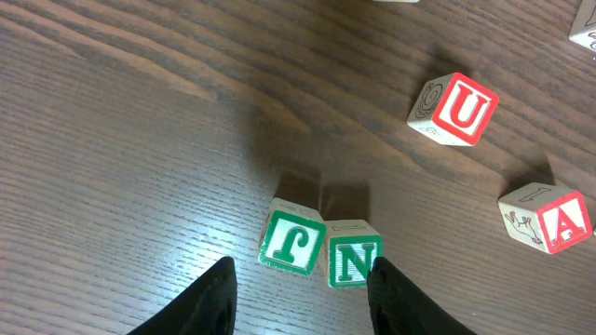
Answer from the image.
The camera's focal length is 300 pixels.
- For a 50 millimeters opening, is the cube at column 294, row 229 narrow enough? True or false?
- True
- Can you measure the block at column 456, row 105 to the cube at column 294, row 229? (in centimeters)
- About 10.8 centimeters apart.
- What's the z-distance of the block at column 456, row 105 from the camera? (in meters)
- Its depth is about 0.160 meters.
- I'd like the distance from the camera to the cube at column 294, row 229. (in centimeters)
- Close to 15.7 centimeters.
